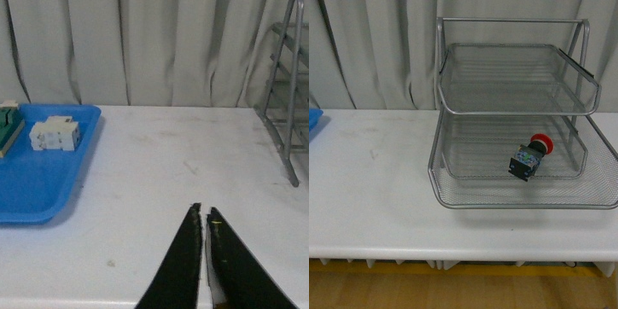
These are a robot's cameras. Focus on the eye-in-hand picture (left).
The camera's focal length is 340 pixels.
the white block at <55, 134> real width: 0.086 m
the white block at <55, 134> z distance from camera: 0.578 m
